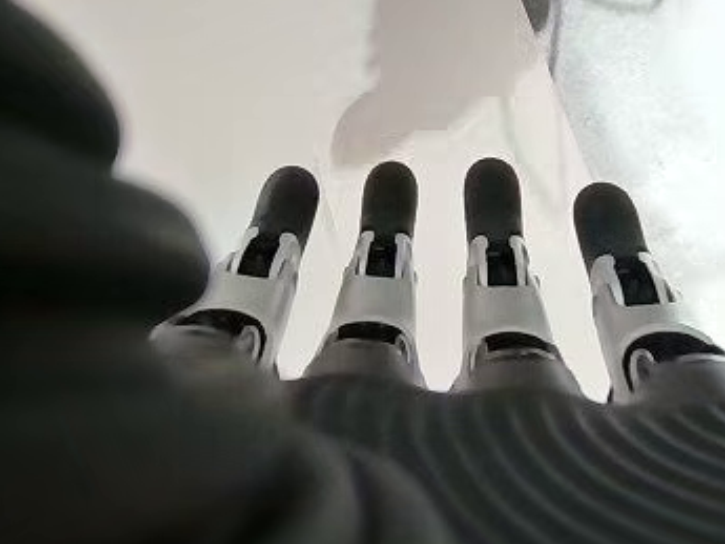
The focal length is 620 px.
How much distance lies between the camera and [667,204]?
0.503 metres

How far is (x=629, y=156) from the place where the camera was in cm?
50.3

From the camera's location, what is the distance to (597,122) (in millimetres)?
503

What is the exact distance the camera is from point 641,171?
1.651ft

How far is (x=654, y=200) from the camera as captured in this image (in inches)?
19.95
